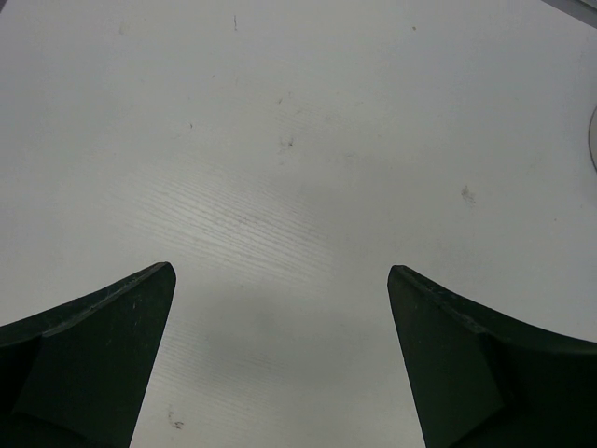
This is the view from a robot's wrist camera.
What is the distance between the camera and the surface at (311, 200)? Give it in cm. around 35.2 centimetres
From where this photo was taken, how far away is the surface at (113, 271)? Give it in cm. around 31.7 centimetres
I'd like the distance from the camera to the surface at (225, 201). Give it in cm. around 33.9 centimetres
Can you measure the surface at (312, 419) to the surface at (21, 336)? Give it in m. around 0.306 metres
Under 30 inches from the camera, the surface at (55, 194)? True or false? true
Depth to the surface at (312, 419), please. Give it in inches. around 13.0 inches
